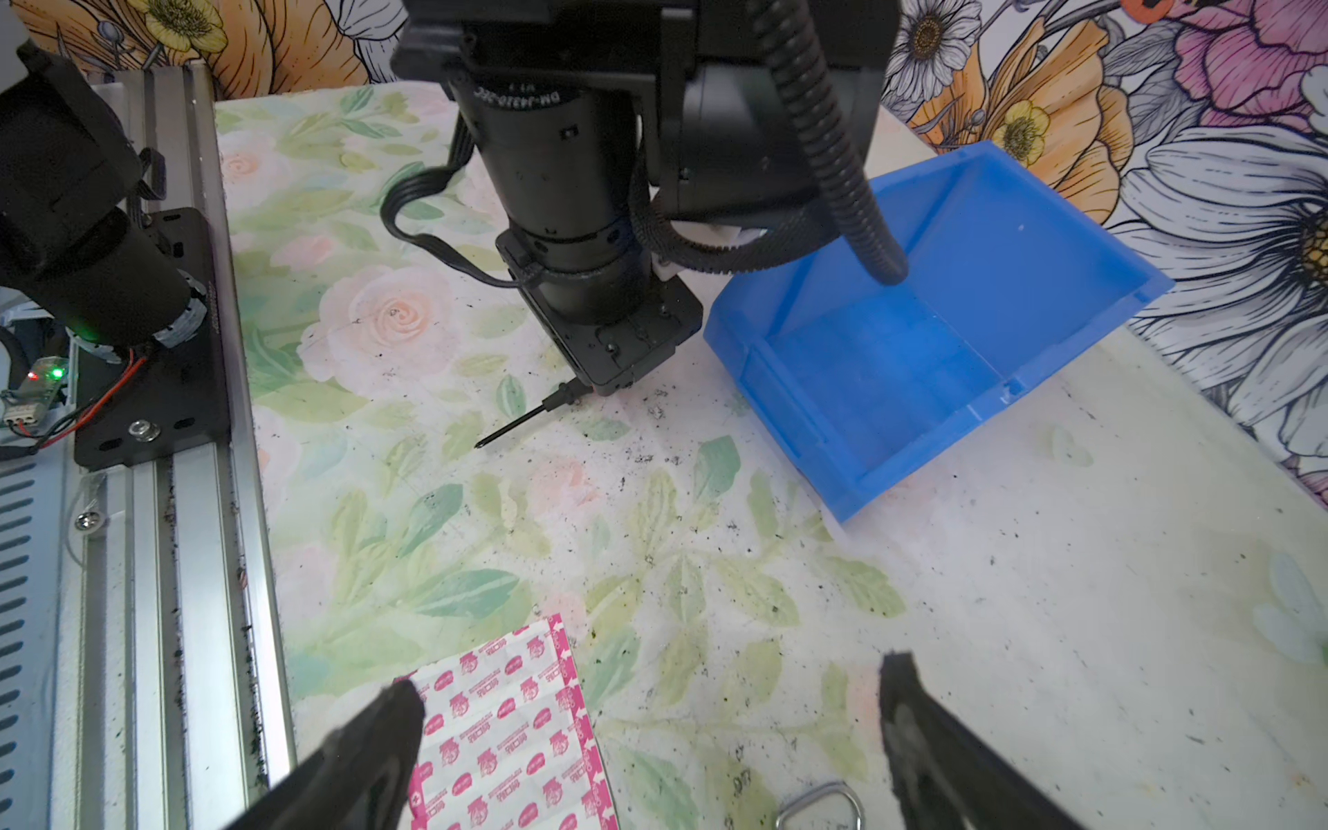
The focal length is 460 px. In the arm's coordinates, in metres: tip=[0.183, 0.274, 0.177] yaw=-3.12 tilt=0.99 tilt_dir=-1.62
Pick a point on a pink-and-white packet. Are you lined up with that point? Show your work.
Pink-and-white packet: pixel (509, 768)
Spot straight below the gripper: (611, 712)
Offset right in the image ≈ -0.048 m
Offset up in the image ≈ -0.022 m
Image right, in the arm's axes = (cos(yaw), sin(yaw)) = (cos(-3.12), sin(-3.12)) = (-1.000, -0.022)
Image up, in the arm's axes = (-sin(yaw), cos(yaw)) = (0.022, -1.000)
Move = offset right × image right + offset up × image up = -0.048 × (-1.000, -0.022) + (-0.022) × (0.022, -1.000) = (0.048, 0.023) m
Goal = tip + move = (0.183, 0.274) + (0.048, 0.023) = (0.231, 0.297) m
Length of the move = √(0.048² + 0.023²) = 0.053 m
Lined up (within 0.02 m)? 0.053 ≥ 0.02, so no
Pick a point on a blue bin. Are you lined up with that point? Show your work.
Blue bin: pixel (869, 370)
Spot straight below the gripper: (611, 712)
Offset right in the image ≈ 0.196 m
Offset up in the image ≈ 0.221 m
Image right, in the arm's axes = (cos(yaw), sin(yaw)) = (cos(-3.12), sin(-3.12)) = (-1.000, -0.022)
Image up, in the arm's axes = (-sin(yaw), cos(yaw)) = (0.022, -1.000)
Move = offset right × image right + offset up × image up = 0.196 × (-1.000, -0.022) + 0.221 × (0.022, -1.000) = (-0.191, -0.225) m
Goal = tip + move = (0.183, 0.274) + (-0.191, -0.225) = (-0.008, 0.049) m
Length of the move = √((-0.191)² + (-0.225)²) = 0.295 m
Lined up (within 0.02 m)? 0.295 ≥ 0.02, so no
